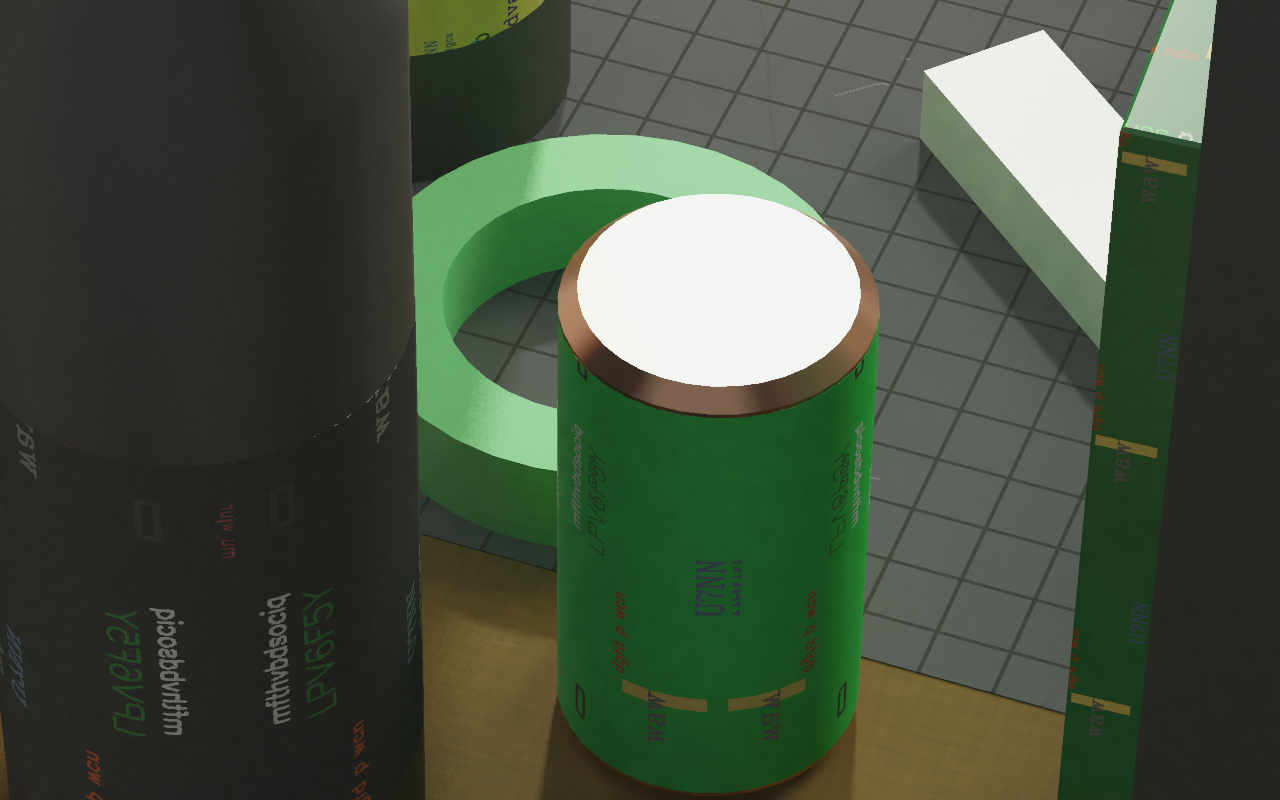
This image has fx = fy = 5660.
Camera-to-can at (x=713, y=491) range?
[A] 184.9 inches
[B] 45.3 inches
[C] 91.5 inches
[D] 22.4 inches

[B] 45.3 inches

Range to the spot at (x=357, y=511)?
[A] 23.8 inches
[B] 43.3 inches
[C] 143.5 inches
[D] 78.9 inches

[B] 43.3 inches

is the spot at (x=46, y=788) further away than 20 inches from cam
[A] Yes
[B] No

[A] Yes

